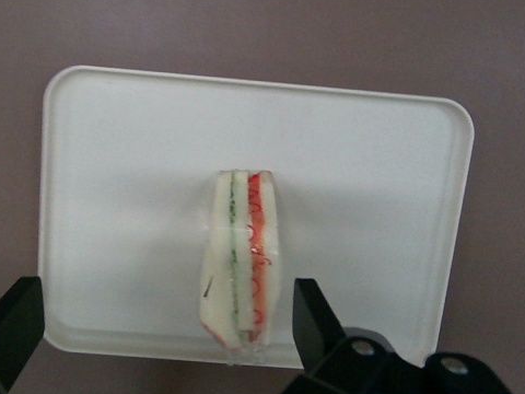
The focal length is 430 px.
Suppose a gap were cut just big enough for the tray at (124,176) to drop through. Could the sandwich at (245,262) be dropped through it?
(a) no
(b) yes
b
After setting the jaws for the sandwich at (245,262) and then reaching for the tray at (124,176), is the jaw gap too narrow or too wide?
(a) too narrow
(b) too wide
a
